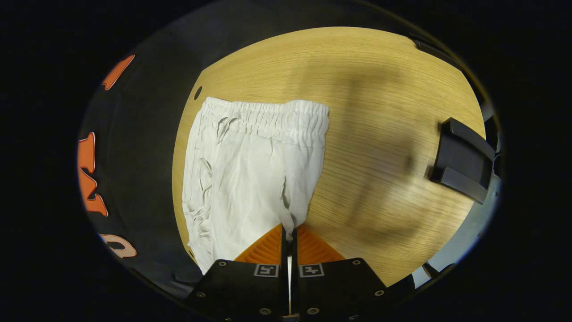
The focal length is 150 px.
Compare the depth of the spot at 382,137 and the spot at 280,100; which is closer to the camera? spot at 382,137
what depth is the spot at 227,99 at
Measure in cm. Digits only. 23
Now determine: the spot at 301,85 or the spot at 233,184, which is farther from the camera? spot at 233,184
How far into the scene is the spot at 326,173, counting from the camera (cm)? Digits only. 13
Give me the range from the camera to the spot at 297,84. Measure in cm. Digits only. 15
